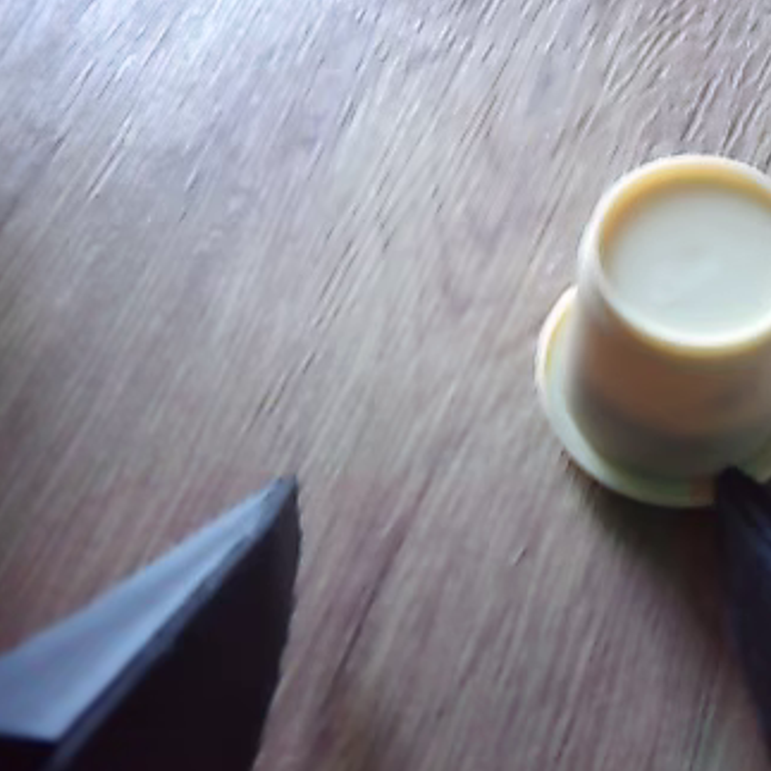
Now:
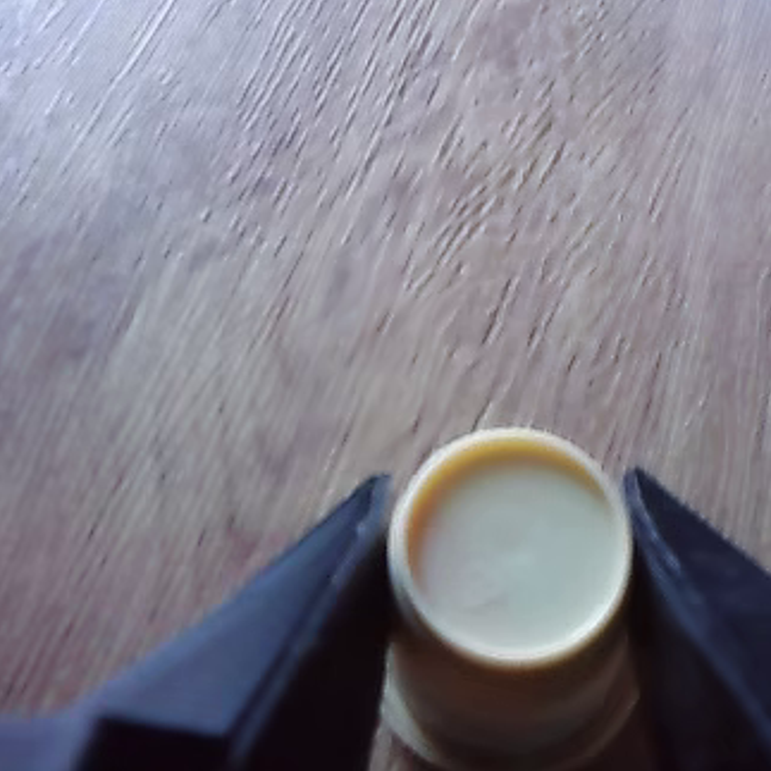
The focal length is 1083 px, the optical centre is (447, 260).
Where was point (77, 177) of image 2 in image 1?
out of view
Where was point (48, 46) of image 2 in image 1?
out of view
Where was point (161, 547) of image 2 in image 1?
[386, 302]
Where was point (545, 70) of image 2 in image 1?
out of view
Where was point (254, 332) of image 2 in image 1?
[465, 126]
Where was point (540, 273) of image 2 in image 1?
[741, 75]
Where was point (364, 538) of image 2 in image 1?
on the gripper
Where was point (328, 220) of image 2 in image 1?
[533, 28]
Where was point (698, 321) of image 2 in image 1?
out of view
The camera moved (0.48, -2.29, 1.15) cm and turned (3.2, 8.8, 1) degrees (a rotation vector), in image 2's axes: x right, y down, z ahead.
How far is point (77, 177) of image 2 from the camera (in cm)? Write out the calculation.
Match in image 1: out of view, so can't triangulate
Depth ≈ 17.9 cm
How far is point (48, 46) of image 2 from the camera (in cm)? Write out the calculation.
Match in image 1: out of view, so can't triangulate
Depth ≈ 19.6 cm
